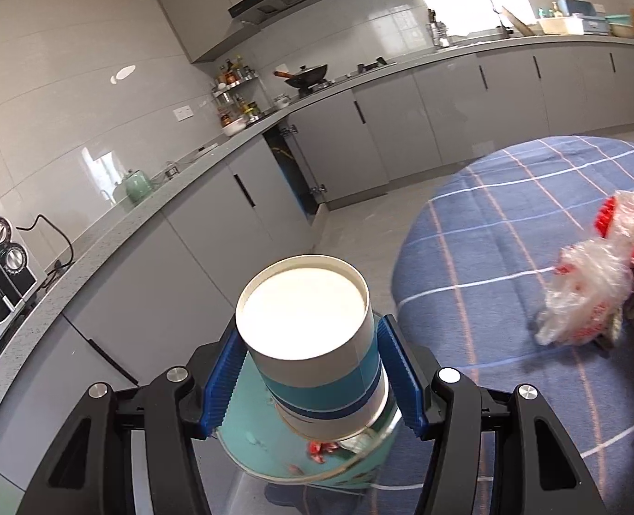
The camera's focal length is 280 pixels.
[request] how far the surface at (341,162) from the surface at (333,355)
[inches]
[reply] 72.1 inches
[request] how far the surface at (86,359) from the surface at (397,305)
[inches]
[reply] 23.3 inches
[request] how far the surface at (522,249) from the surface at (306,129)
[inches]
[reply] 65.9 inches
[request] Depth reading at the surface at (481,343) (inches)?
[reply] 7.7 inches
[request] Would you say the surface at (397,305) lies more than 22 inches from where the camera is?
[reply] Nope
